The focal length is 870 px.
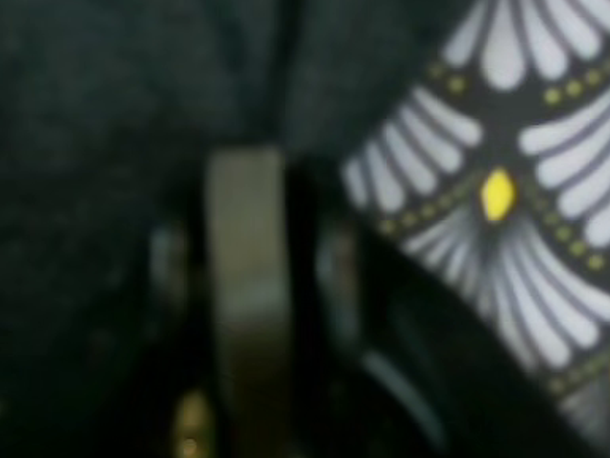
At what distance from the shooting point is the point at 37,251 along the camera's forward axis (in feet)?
0.374

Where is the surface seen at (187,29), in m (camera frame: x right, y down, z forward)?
(-0.014, -0.024, 0.106)

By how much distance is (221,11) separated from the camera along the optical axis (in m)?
0.105

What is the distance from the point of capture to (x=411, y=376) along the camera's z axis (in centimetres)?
7.9

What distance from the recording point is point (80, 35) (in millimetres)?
108

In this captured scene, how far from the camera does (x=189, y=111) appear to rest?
10.7 cm

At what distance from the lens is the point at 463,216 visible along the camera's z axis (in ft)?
0.330

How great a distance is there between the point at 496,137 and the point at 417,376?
0.033m

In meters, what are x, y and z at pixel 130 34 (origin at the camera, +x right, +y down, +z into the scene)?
(-0.021, -0.024, 0.107)

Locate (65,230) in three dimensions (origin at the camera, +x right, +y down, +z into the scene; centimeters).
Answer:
(-3.1, 0.0, 11.3)

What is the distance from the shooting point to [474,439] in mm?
70

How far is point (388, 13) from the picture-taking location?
0.329 ft

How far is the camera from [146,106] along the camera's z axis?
0.108 metres
